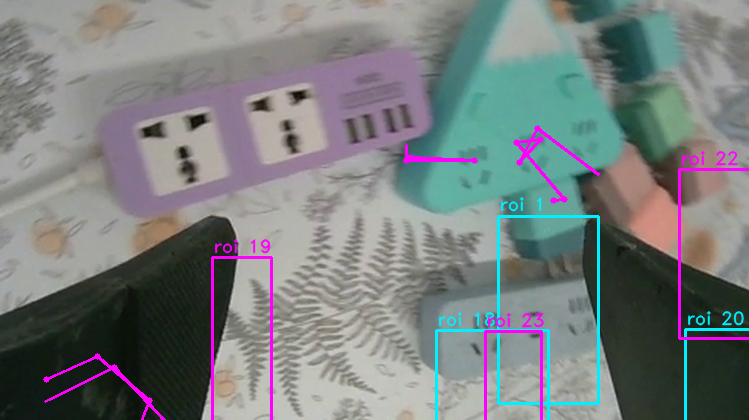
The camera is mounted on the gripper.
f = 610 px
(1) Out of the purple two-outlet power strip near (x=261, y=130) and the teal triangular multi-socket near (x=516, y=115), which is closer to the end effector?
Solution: The purple two-outlet power strip
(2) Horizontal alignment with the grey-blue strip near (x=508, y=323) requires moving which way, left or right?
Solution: Right
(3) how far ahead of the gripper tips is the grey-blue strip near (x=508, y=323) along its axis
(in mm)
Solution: Around 69 mm
